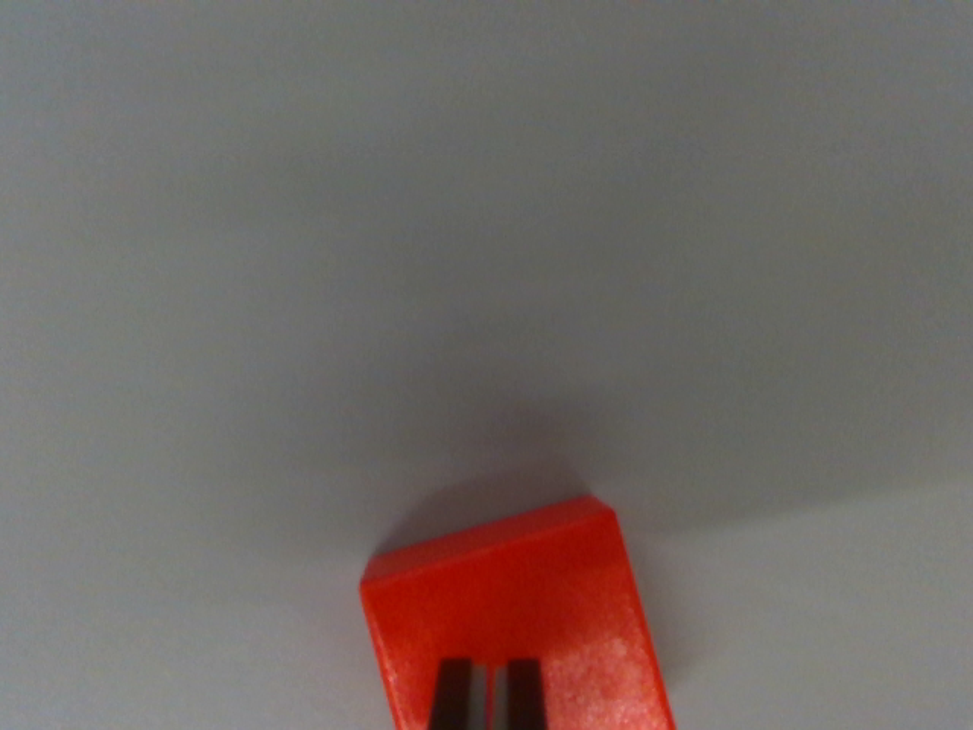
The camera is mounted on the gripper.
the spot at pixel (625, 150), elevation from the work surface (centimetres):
0.0
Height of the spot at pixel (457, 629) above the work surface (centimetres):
2.0
